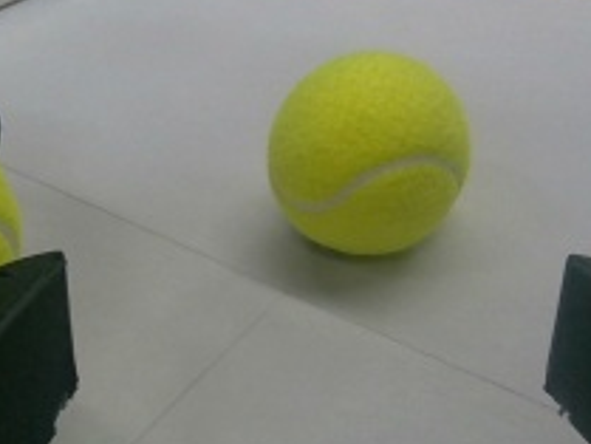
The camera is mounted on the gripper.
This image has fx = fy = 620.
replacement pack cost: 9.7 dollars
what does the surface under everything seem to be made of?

it looks like smooth, pale tiles with thin seams between them.

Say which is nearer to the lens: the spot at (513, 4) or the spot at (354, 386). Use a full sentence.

Between the spot at (513, 4) and the spot at (354, 386), the one more in the foreground is the spot at (354, 386).

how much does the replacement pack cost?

9.7 dollars

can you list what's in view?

there's a yellow-green tennis ball, part of another one at the left edge, a pale floor with thin lines, and two dark gripper fingers.

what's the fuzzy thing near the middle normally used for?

playing tennis

